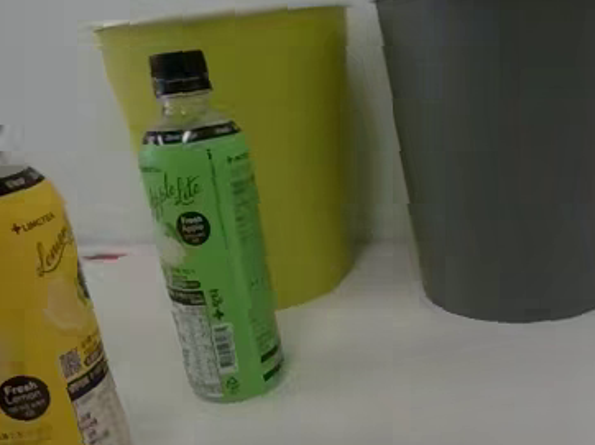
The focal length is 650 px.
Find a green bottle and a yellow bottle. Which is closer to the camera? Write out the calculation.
Green bottle: pixel (198, 179), depth ≈ 34.6 cm
Yellow bottle: pixel (46, 416), depth ≈ 27.7 cm
Depths: 27.7 < 34.6
Closer to the camera: yellow bottle
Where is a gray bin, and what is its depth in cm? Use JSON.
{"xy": [521, 138], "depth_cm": 40.8}
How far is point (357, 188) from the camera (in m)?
0.646
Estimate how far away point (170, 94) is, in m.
0.346
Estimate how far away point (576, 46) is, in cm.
37.8
